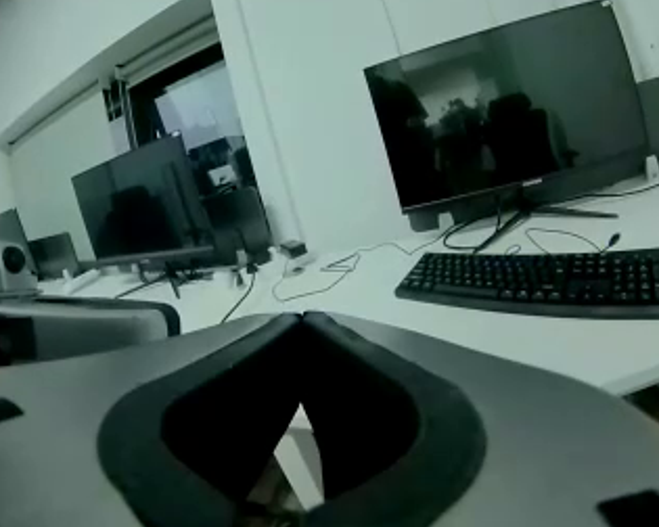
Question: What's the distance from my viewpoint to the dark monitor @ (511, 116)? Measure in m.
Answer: About 0.604 metres.

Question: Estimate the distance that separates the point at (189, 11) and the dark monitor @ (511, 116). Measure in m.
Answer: roughly 1.250 metres

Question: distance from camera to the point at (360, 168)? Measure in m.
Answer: The camera is 0.952 metres from the point at (360, 168).

